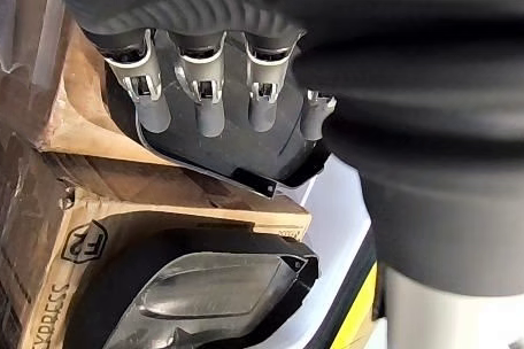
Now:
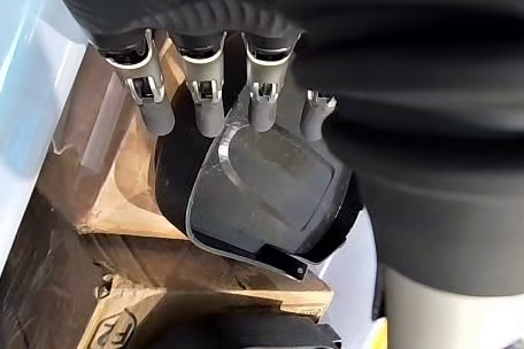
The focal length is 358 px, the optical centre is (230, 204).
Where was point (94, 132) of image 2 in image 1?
[41, 48]
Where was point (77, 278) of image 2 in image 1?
[45, 198]
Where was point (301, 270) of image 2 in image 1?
[271, 188]
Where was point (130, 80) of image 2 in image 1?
on the gripper
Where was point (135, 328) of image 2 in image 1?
[106, 240]
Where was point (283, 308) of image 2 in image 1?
[258, 228]
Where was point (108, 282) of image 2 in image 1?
[71, 194]
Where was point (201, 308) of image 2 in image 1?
[172, 223]
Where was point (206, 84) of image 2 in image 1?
on the gripper
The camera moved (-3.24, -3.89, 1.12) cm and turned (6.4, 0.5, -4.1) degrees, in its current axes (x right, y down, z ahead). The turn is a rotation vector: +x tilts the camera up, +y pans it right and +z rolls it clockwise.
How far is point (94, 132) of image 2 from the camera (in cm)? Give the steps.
Match in image 1: (41, 48)
Lens distortion: small
With the camera's turn undone = (41, 48) rotated by (-6.4, -0.5, 4.1) degrees = (55, 80)
Shift in y = 80 − 132 = -52 px
Pixels from centre = 80 − 204 = -124 px
Depth = (focal length × move down − pixels from centre × move ahead) / shift = (358 × (-3.89) − (-124) × 1.12) / (-52) = (-1392.62 − (-138.88)) / (-52) = -1253.74 / (-52) = 24.1 cm
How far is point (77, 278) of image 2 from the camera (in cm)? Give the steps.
Match in image 1: (45, 198)
Lens distortion: small
With the camera's turn undone = (45, 198) rotated by (-6.4, -0.5, 4.1) degrees = (40, 225)
Shift in y = 225 − 278 = -53 px
Pixels from centre = 225 − 204 = 21 px
Depth = (focal length × move down − pixels from centre × move ahead) / shift = (358 × (-3.89) − 21 × 1.12) / (-53) = (-1392.62 − 23.52) / (-53) = -1416.14 / (-53) = 26.7 cm
